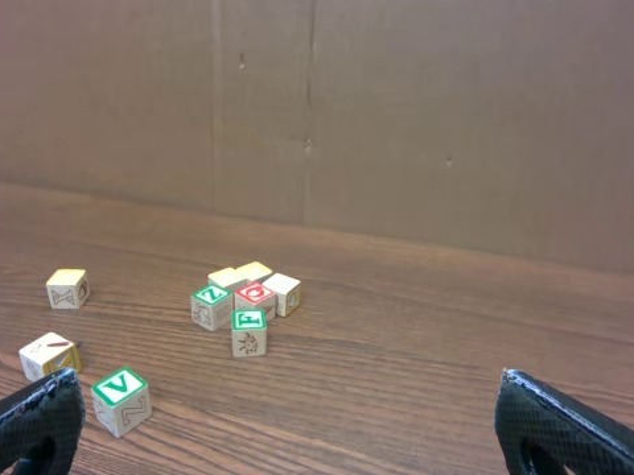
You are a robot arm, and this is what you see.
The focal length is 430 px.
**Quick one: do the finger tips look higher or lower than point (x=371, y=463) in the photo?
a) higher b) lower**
a

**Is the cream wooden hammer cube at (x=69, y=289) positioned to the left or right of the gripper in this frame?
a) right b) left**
b

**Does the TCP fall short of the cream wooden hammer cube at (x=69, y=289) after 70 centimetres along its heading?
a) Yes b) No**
b

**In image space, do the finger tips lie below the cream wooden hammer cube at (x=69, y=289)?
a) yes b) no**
a

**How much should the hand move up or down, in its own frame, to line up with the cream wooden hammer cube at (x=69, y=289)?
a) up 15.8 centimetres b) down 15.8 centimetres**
b

